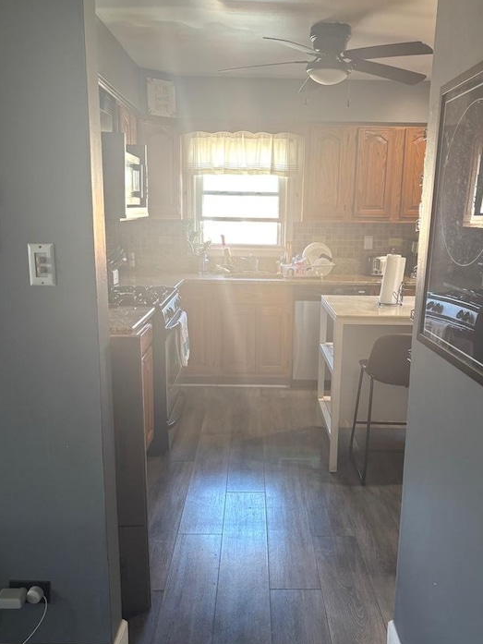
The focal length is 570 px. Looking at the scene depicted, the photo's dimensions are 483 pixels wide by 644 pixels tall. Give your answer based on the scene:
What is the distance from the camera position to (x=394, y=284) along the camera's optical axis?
338 centimetres

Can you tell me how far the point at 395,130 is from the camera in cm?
486

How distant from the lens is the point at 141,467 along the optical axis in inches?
81.0

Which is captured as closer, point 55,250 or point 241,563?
point 55,250

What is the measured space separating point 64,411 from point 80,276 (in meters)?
0.41

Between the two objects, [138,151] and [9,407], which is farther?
[138,151]

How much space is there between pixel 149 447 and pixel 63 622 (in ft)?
5.19

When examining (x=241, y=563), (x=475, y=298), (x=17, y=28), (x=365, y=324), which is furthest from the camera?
(x=365, y=324)

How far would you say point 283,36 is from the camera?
3739mm

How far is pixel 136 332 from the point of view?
243 cm

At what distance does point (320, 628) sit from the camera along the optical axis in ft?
6.63

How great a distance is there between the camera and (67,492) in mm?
1738

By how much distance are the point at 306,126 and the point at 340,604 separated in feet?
12.9

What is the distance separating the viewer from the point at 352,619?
2067mm

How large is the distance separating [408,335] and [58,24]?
85.6 inches

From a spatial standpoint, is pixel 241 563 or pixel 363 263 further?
pixel 363 263

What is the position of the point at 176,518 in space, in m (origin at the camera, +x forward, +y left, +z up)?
(2.75, 0.31, -0.95)

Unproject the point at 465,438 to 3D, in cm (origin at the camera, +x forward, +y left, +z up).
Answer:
(128, -51, -26)

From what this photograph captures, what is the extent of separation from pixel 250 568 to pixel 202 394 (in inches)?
92.5

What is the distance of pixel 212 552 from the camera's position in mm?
2488

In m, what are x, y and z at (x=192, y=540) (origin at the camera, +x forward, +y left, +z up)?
(2.57, 0.22, -0.99)

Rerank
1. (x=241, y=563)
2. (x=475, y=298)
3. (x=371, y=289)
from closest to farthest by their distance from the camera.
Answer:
(x=475, y=298)
(x=241, y=563)
(x=371, y=289)

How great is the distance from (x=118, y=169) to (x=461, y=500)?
2.48m
